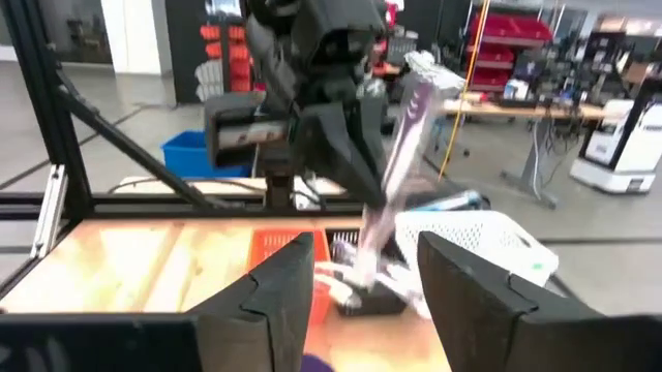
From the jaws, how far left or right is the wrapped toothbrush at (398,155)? 0.028 m to the right
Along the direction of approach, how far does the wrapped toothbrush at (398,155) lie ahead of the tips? 0.096 m
